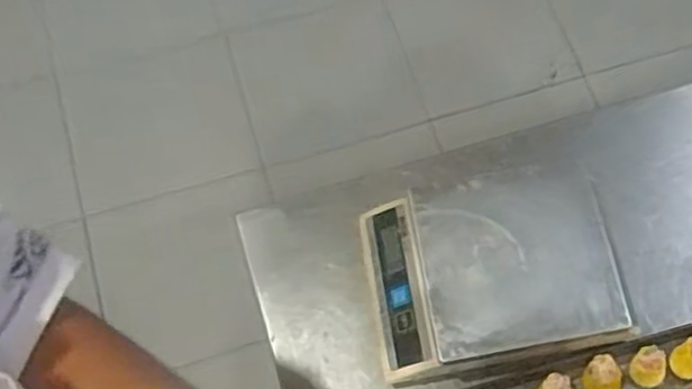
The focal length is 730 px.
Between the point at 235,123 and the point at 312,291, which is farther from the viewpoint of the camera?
the point at 235,123

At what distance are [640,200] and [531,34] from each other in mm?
1128

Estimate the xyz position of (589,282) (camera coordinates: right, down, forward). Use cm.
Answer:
(22.0, 7.9, 62.9)

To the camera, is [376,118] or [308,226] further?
[376,118]

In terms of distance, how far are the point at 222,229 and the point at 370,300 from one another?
106.7 centimetres

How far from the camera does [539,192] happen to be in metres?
0.683

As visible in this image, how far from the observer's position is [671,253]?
0.707 meters

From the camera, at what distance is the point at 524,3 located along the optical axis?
1.831 meters

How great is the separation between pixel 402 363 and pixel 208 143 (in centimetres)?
120.7

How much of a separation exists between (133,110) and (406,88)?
633 millimetres

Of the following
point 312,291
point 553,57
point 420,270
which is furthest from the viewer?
point 553,57

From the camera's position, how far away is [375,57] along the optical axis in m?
1.827

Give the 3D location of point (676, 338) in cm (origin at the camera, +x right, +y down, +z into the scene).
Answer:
(32.0, 13.9, 65.1)

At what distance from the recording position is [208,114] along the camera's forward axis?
1807 mm

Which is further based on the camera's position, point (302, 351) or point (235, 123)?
point (235, 123)

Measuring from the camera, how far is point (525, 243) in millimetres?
663

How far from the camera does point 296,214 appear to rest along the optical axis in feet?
2.608

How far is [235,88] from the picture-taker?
1.827m

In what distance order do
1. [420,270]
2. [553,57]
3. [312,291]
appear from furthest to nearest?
[553,57] → [312,291] → [420,270]

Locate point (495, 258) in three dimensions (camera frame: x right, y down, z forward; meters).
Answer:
(0.139, 0.058, 0.659)

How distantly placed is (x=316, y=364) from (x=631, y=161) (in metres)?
0.400

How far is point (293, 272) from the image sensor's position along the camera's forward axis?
753 millimetres

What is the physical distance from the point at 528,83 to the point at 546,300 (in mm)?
1206
